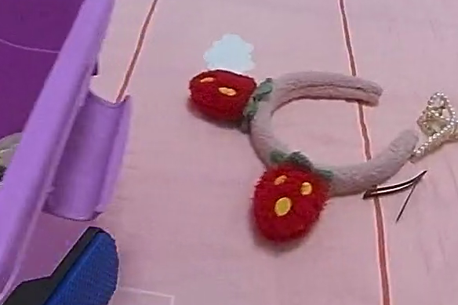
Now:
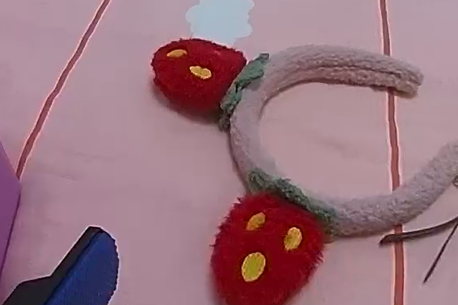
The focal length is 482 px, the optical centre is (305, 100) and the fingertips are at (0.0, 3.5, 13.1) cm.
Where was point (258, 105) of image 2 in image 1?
[268, 114]
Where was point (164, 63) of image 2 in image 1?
[199, 86]
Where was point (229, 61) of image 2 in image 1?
[246, 83]
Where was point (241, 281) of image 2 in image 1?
[275, 217]
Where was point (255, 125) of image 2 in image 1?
[269, 125]
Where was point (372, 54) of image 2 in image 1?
[344, 76]
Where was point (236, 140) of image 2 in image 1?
[258, 135]
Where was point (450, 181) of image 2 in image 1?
[407, 156]
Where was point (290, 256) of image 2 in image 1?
[307, 199]
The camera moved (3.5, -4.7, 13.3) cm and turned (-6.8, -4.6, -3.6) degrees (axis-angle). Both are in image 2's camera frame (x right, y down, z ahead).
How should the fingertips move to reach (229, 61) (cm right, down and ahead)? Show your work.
Same point in image 1: (246, 83)
Lens distortion: small
Without the rotation = (246, 83) rotated by (6.8, 4.6, 3.6) degrees = (288, 23)
Parallax in x = 288 - 229 = 59 px
Pixels from centre = 288 - 305 = -17 px
Depth = (focal length * move right - pixels from centre * move ahead) / parallax = (482 * 3.5 - (-17) * 13.3) / 59 = (1687 - (-226.1)) / 59 = 1913.1 / 59 = 32.4 cm
Right of the camera = (x - centre x) * depth / focal length = (229 - 305) * 32.4 / 482 = -5.1 cm
Down from the camera = (y - centre y) * depth / focal length = (61 - 100) * 32.4 / 482 = -2.6 cm
From the fingertips = (right, down, depth) - fingertips = (-5.1, -2.6, 32.4) - (0.0, 3.5, 13.1) = (-5.1, -6.1, 19.3) cm
If I closed now, would that point be between the fingertips? no
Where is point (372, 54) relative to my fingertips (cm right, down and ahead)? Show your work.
Same point in image 1: (344, 76)
Lens distortion: small
Without the rotation = (344, 76) rotated by (6.8, 4.6, 3.6) degrees = (387, 21)
Parallax in y = 21 - 54 = -33 px
Pixels from centre = 21 - 100 = -79 px
Depth = (focal length * move down - pixels from centre * move ahead) / parallax = (482 * (-4.7) - (-79) * 13.3) / (-33) = (-2265.4 - (-1050.7)) / (-33) = -1214.7 / (-33) = 36.8 cm
Right of the camera = (x - centre x) * depth / focal length = (372 - 305) * 36.8 / 482 = 5.1 cm
Down from the camera = (y - centre y) * depth / focal length = (54 - 100) * 36.8 / 482 = -3.5 cm
From the fingertips = (right, down, depth) - fingertips = (5.1, -3.5, 36.8) - (0.0, 3.5, 13.1) = (5.1, -7.0, 23.7) cm
If I closed now, would that point be between the fingertips? no
